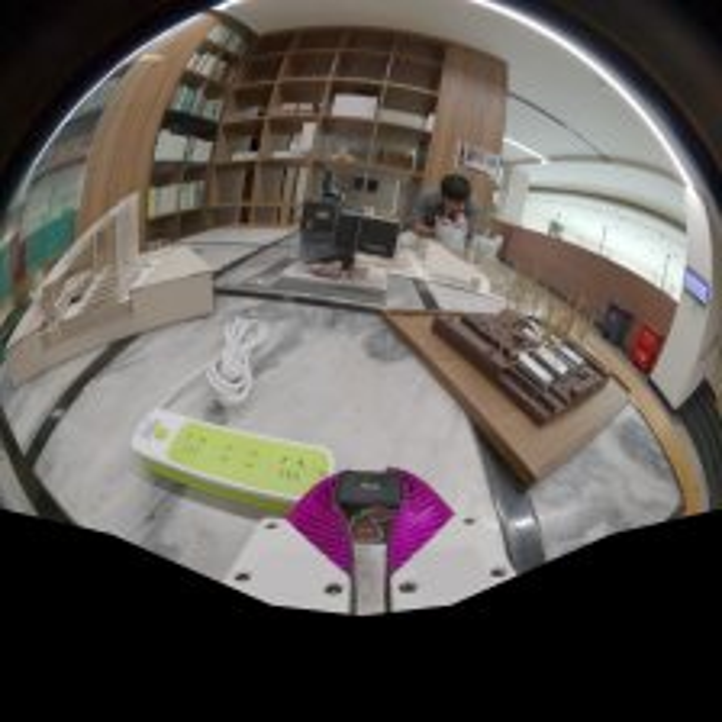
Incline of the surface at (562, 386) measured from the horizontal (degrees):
1
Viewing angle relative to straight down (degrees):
58
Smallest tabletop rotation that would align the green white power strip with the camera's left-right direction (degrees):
2
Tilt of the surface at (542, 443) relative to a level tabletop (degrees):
0
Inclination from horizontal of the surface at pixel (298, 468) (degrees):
1
